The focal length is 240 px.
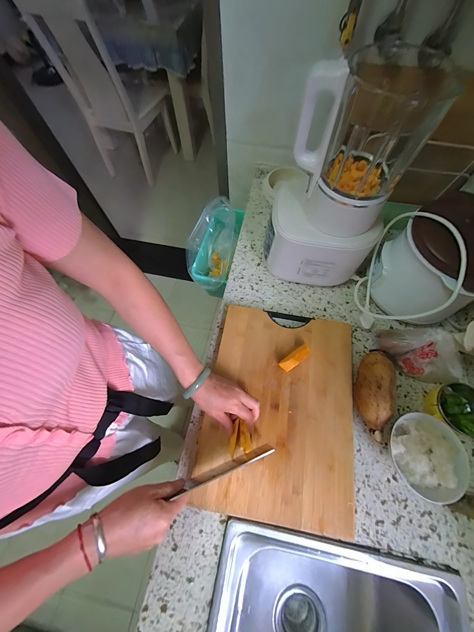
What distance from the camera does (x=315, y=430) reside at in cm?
45.5

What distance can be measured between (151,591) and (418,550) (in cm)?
45.6

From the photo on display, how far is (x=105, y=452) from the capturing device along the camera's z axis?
357 mm

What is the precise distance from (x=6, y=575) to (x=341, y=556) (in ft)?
1.522

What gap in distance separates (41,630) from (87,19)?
2.535 meters

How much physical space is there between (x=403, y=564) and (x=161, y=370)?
575 mm

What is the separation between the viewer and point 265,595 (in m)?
0.528

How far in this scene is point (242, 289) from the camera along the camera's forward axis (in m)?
0.617

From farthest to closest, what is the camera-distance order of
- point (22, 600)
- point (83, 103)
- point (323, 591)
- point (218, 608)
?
point (83, 103), point (323, 591), point (218, 608), point (22, 600)

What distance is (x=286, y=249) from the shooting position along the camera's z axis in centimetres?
51.5

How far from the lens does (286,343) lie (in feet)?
1.745

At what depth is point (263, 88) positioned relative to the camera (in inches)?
24.71

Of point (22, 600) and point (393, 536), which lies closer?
point (22, 600)

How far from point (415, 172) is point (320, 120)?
385 mm

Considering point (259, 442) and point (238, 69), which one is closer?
point (259, 442)

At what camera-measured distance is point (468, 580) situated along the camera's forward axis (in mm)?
382

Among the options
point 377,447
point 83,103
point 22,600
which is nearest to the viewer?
point 22,600

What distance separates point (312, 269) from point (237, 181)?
53.7cm

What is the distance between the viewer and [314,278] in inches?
22.41

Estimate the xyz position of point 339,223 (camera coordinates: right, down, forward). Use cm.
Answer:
(20.3, -18.2, 45.8)

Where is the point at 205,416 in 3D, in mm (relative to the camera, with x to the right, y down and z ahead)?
(-62, 203, 478)

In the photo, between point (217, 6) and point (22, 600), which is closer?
point (22, 600)

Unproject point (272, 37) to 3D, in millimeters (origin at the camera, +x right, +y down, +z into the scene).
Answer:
(83, -645, 544)
